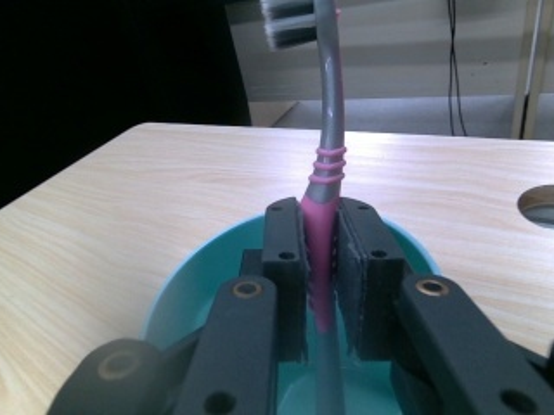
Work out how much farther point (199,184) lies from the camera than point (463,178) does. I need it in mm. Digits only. 97
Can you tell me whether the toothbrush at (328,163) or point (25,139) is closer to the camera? toothbrush at (328,163)
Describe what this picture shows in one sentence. A black robot gripper holds a pink and grey toothbrush over a teal round container on a light wood-grain table.
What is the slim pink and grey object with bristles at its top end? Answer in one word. Toothbrush
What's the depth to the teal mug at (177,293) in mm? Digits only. 126
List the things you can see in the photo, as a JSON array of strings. ["toothbrush", "robot gripper", "teal round container", "wood-grain table", "round hole in the table", "dark cables"]
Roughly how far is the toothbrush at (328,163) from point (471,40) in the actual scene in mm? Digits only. 1288
